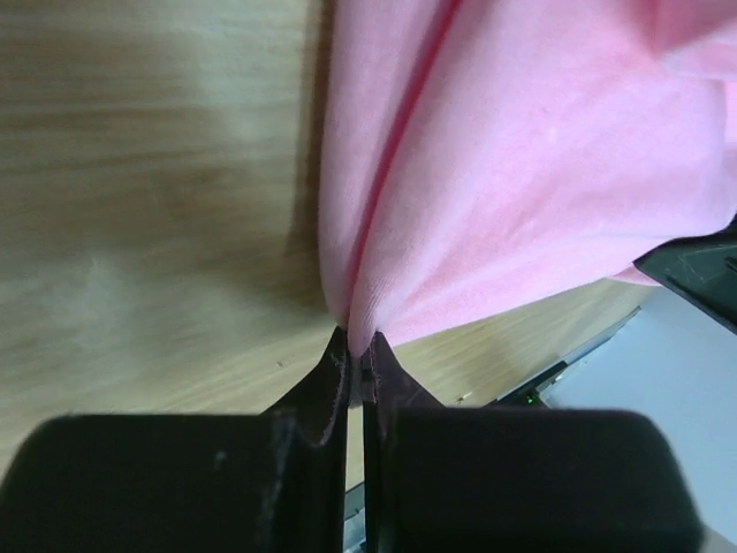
1. How far off is the point at (476, 256) from whoever took this picture? Give it in millimeters.
Around 150mm.
2. What's the camera depth reading for the point at (450, 217)? Give it in millimeters.
Somewhere near 125mm.
3. Does the gap between the lens and the pink cloth @ (518, 173) exceed 300mm?
no
4. Give me the range from the camera to the point at (568, 375). Give it in millimeters.
It's 820mm away.
5. Say whether the point at (19, 315) is located less than 200mm from the camera that shot this.
yes
6. Depth to the point at (44, 228), please. Give it in millimeters.
Depth: 74mm.
